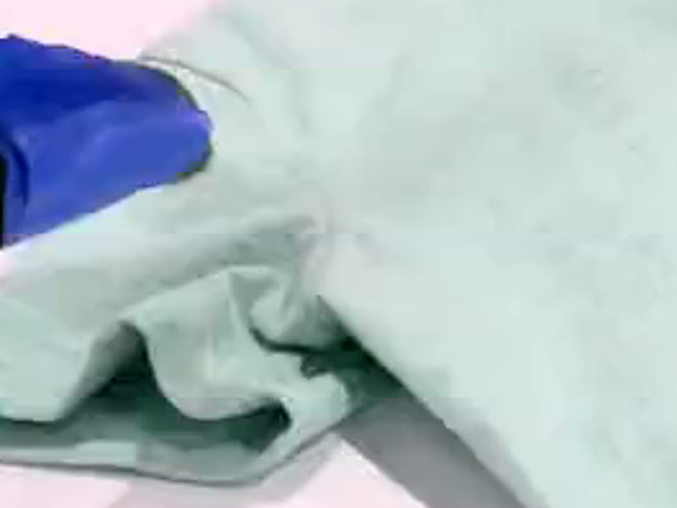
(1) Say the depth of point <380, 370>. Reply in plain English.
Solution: The distance between the lens and point <380, 370> is 15.9 cm.
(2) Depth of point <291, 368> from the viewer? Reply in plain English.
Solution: Point <291, 368> lies at roughly 15.7 cm from the camera.
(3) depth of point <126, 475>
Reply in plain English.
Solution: The camera sees point <126, 475> at a depth of 15.5 cm.
